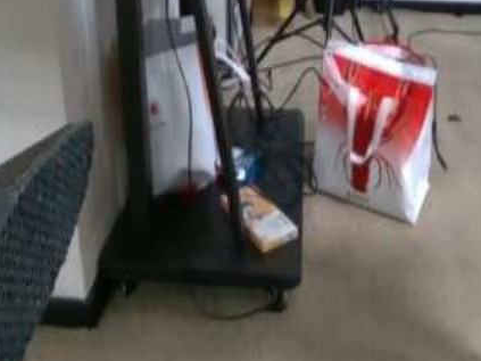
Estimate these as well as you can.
The bag located at [376, 103] measures 0.9ft across.
